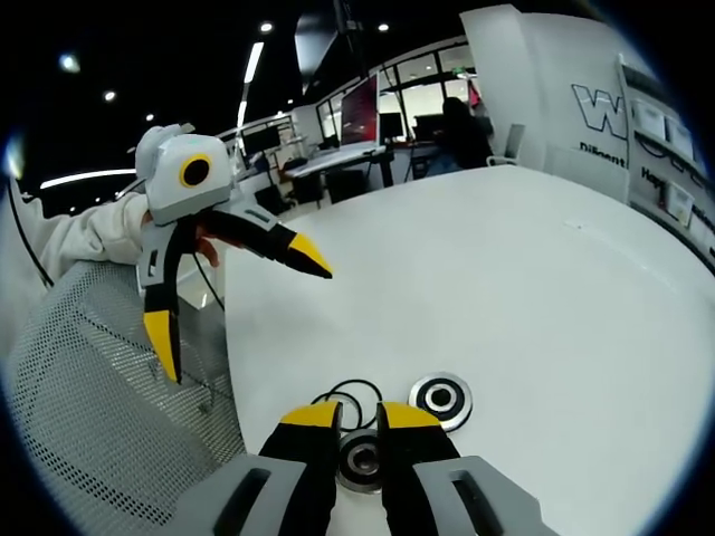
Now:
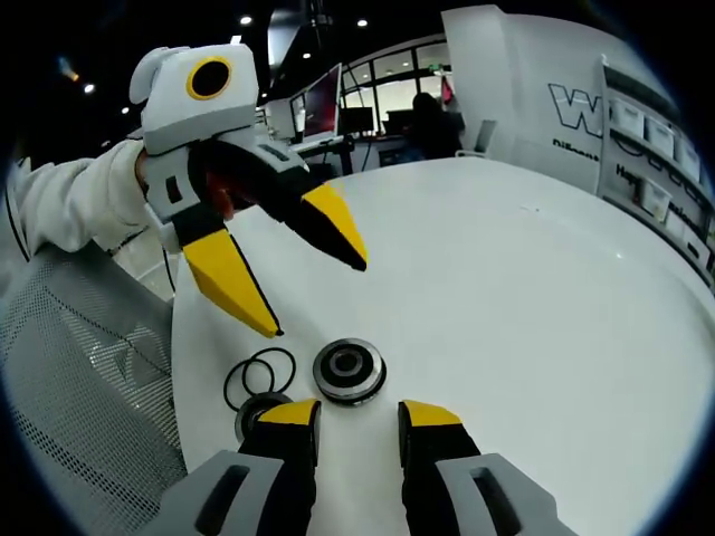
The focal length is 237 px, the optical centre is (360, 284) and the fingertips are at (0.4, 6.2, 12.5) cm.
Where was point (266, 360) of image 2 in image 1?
[349, 392]
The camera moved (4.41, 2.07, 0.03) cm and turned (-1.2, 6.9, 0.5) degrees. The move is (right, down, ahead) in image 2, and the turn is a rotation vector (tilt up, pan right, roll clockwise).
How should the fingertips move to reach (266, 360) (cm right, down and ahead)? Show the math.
Match in image 1: (349, 392)
Lens distortion: too large to triangulate
Depth ≈ 16.6 cm
Right of the camera ≈ -7.2 cm
Down from the camera ≈ 5.8 cm
Offset = (right, down, depth) - fingertips = (-7.2, 5.8, 16.6) - (0.4, 6.2, 12.5) = (-7.6, -0.4, 4.1) cm
Between the fingers? no
